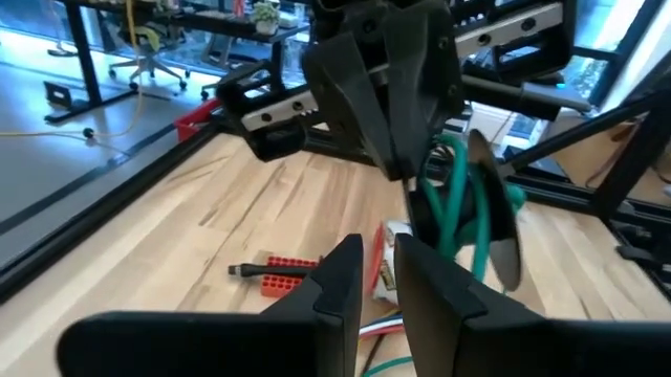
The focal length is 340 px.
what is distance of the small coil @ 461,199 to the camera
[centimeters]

12.1 centimeters

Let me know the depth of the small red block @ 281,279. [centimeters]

36.1 centimeters

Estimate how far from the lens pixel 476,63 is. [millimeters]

868 millimeters

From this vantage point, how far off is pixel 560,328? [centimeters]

3.4 centimeters

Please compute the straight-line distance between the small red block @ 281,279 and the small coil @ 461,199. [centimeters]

27.7 centimeters

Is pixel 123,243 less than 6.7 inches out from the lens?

No

